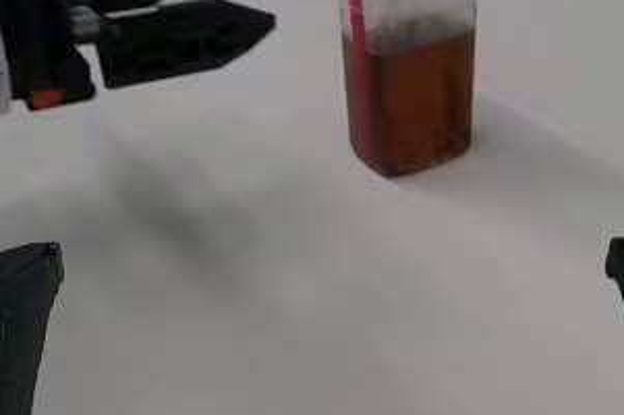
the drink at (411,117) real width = 5.6 centimetres
